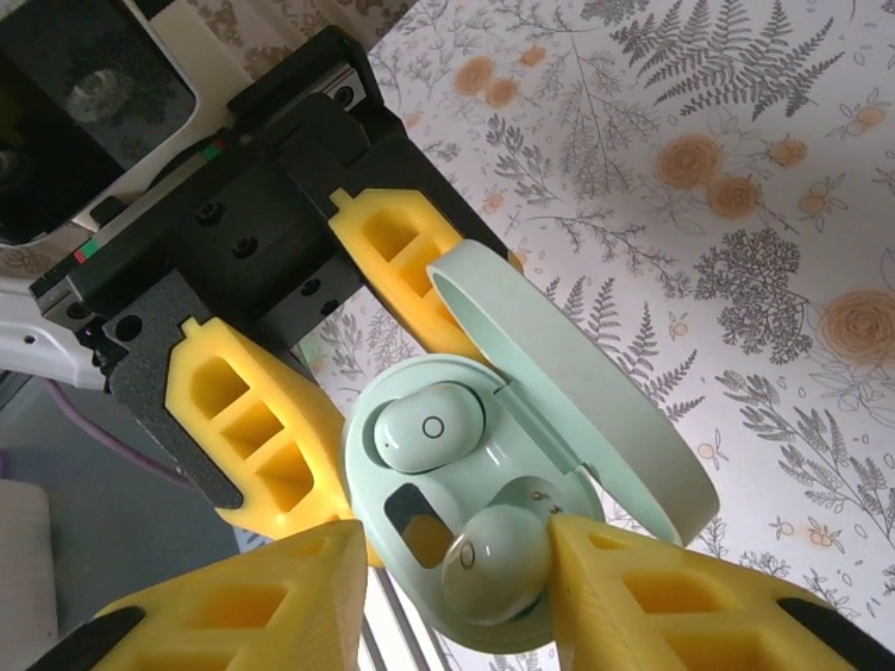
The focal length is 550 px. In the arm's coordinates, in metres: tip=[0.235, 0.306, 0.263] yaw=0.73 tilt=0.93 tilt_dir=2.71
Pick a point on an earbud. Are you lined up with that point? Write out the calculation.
Earbud: pixel (495, 569)
Spot straight below the gripper: (458, 543)
Error right in the image ≈ 0.009 m
Error up in the image ≈ -0.004 m
Image right, in the arm's axes = (cos(yaw), sin(yaw)) = (cos(0.73), sin(0.73)) = (0.745, 0.667)
Image up, in the arm's axes = (-sin(yaw), cos(yaw)) = (-0.667, 0.745)
Move = error right × image right + error up × image up = 0.009 × (0.745, 0.667) + (-0.004) × (-0.667, 0.745) = (0.009, 0.003) m
Goal = tip + move = (0.235, 0.306) + (0.009, 0.003) = (0.244, 0.309) m
Length of the move = √(0.009² + 0.003²) = 0.009 m
Lined up (within 0.02 m)? 0.009 < 0.02, so yes
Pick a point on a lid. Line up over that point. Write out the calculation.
Lid: pixel (561, 373)
Spot straight below the gripper: (458, 543)
Error right in the image ≈ 0.027 m
Error up in the image ≈ 0.019 m
Image right, in the arm's axes = (cos(yaw), sin(yaw)) = (cos(0.73), sin(0.73)) = (0.745, 0.667)
Image up, in the arm's axes = (-sin(yaw), cos(yaw)) = (-0.667, 0.745)
Move = error right × image right + error up × image up = 0.027 × (0.745, 0.667) + 0.019 × (-0.667, 0.745) = (0.007, 0.032) m
Goal = tip + move = (0.235, 0.306) + (0.007, 0.032) = (0.242, 0.338) m
Length of the move = √(0.007² + 0.032²) = 0.033 m
Already lined up (within 0.02 m)? 0.033 ≥ 0.02, so no
